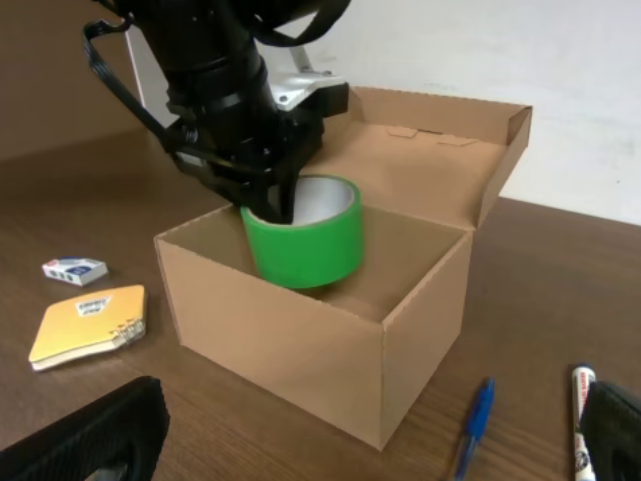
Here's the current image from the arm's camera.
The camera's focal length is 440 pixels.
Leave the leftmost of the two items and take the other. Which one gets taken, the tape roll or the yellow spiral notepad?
the tape roll
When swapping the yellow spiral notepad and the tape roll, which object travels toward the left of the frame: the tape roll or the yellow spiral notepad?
the tape roll
